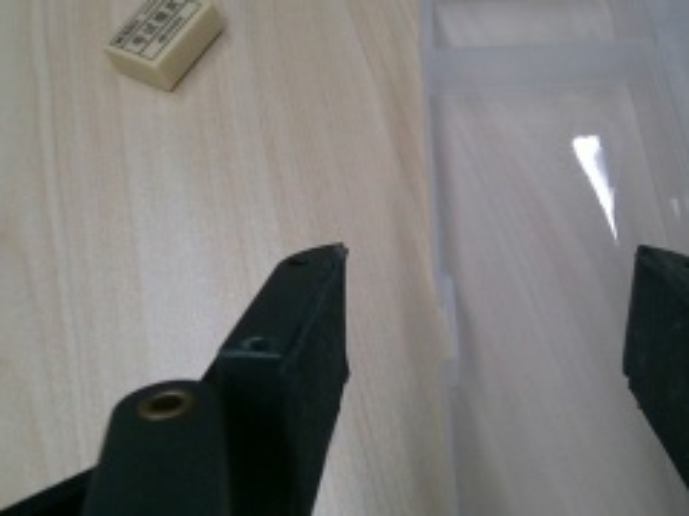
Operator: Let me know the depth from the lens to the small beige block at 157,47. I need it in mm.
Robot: 200
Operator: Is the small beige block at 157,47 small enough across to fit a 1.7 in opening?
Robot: Yep.
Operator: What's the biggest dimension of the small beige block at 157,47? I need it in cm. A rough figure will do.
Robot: 3
